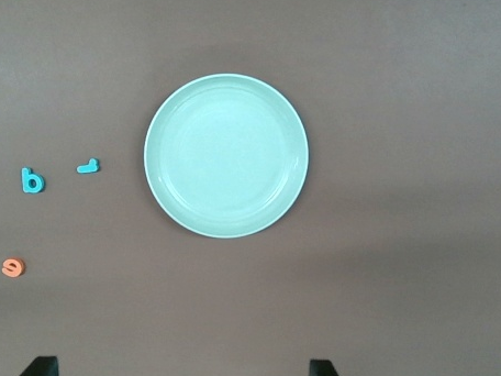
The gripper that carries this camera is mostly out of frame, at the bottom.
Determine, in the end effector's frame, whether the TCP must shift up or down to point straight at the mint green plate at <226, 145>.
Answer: up
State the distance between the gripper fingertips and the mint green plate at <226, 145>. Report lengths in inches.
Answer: 16 inches
